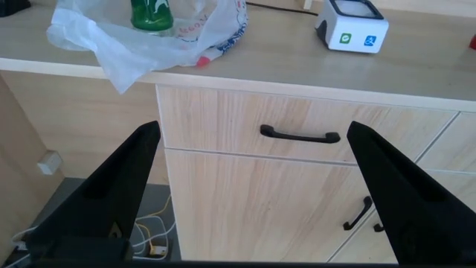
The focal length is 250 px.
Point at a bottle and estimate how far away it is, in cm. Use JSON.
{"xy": [152, 18], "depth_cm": 37.7}
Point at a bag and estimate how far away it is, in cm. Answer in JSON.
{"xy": [91, 27], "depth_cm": 25.9}
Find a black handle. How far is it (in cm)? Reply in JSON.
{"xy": [266, 129], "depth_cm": 37.9}
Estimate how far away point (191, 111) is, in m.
0.37
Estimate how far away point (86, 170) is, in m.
1.20
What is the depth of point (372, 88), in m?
0.35
